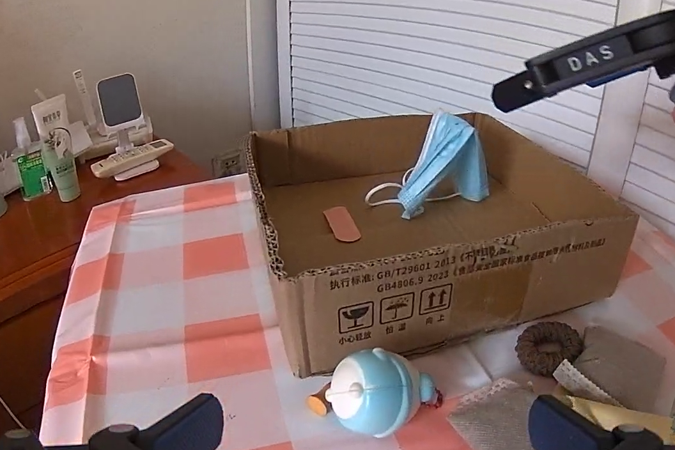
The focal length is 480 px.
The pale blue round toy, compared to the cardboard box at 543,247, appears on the left side in the image.
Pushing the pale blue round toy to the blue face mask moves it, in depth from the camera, farther
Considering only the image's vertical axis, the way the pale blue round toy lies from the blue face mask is down.
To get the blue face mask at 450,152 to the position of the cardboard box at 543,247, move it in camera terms 43mm to the right, 86mm down and 95mm back.
